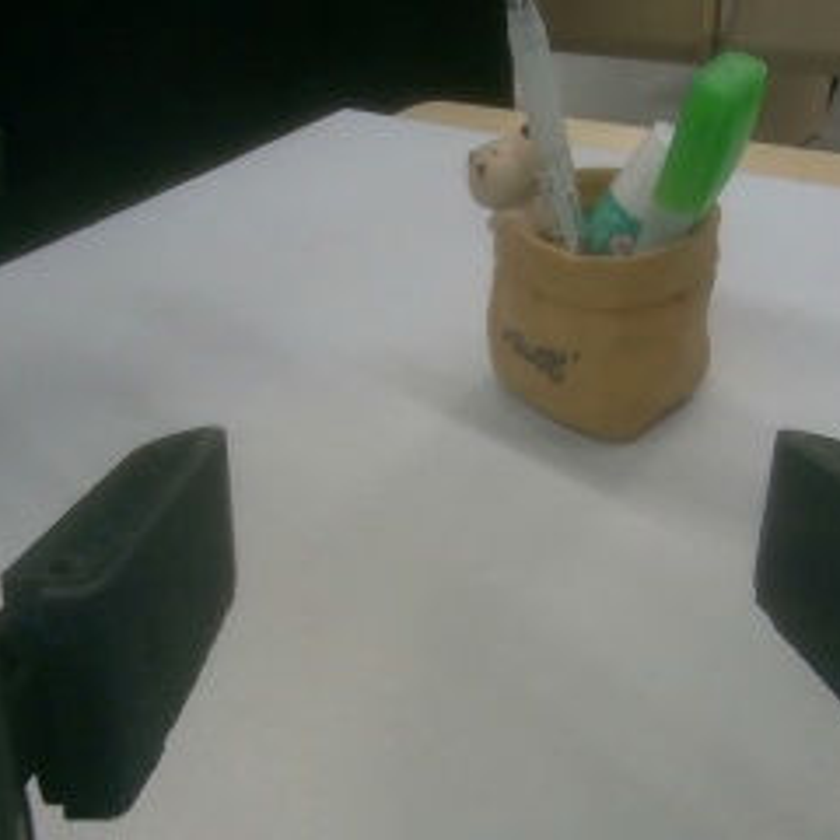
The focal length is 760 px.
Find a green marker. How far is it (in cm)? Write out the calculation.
Location: (729, 85)
Opposite edges: (677, 237), (738, 54)
Apparent size = sqrt((738 - 677)**2 + (237 - 54)**2) = 193 px
Real size ~ 5.2 cm
Distance from the camera = focal length * real size / apparent size = 760 * 5.2 / 193 = 20.5 cm
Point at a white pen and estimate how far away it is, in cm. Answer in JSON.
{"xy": [526, 43], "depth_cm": 23.2}
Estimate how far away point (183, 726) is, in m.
0.218
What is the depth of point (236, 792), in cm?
20.0
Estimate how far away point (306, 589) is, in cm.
25.0
